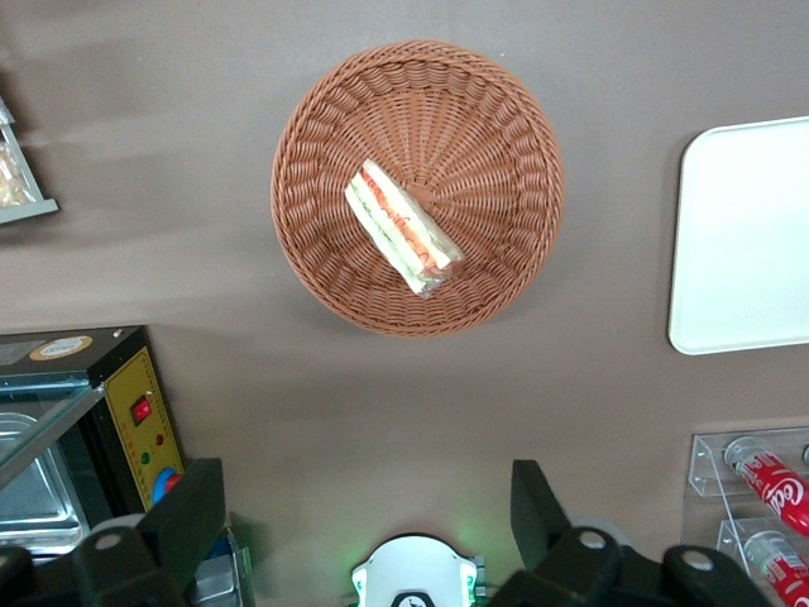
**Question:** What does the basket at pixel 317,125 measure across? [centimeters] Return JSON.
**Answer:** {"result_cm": 29.0}

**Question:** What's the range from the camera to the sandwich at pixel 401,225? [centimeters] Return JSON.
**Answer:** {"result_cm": 46.4}

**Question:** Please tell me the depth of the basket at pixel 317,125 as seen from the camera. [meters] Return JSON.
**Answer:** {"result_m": 0.485}

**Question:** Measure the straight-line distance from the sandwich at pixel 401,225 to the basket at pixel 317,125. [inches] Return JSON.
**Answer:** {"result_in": 5.3}

